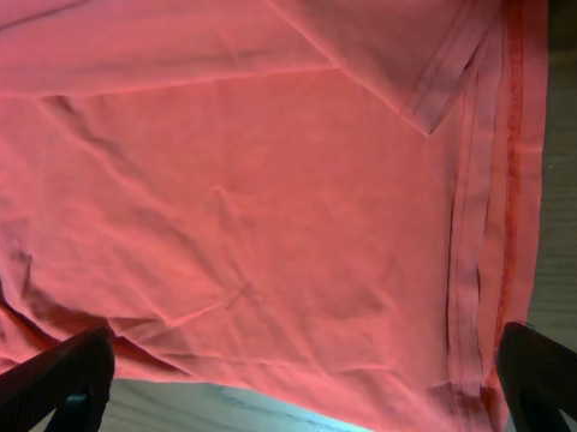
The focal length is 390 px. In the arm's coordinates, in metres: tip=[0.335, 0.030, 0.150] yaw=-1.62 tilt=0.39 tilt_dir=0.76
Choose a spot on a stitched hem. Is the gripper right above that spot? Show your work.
Stitched hem: at (498, 240)
Going straight down, the gripper lands at: (374, 230)
Offset right in the image ≈ 0.072 m
Offset up in the image ≈ -0.001 m
Image right, in the arm's axes = (cos(yaw), sin(yaw)) = (cos(-1.62), sin(-1.62)) = (-0.049, -0.999)
Image up, in the arm's axes = (-sin(yaw), cos(yaw)) = (0.999, -0.049)
Move = offset right × image right + offset up × image up = 0.072 × (-0.049, -0.999) + (-0.001) × (0.999, -0.049) = (-0.005, -0.072) m
Target = tip + move = (0.335, 0.030) + (-0.005, -0.072) = (0.330, -0.042) m
Distance to move = √((-0.005)² + (-0.072)²) = 0.072 m
Lined up (within 0.02 m)? 0.072 ≥ 0.02, so no
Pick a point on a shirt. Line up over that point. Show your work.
Shirt: at (221, 205)
Going straight down, the gripper lands at: (374, 230)
Offset right in the image ≈ -0.108 m
Offset up in the image ≈ 0.010 m
Image right, in the arm's axes = (cos(yaw), sin(yaw)) = (cos(-1.62), sin(-1.62)) = (-0.049, -0.999)
Image up, in the arm's axes = (-sin(yaw), cos(yaw)) = (0.999, -0.049)
Move = offset right × image right + offset up × image up = -0.108 × (-0.049, -0.999) + 0.010 × (0.999, -0.049) = (0.015, 0.107) m
Target = tip + move = (0.335, 0.030) + (0.015, 0.107) = (0.350, 0.137) m
Distance to move = √(0.015² + 0.107²) = 0.108 m
Lined up already (within 0.02 m)? 0.108 ≥ 0.02, so no
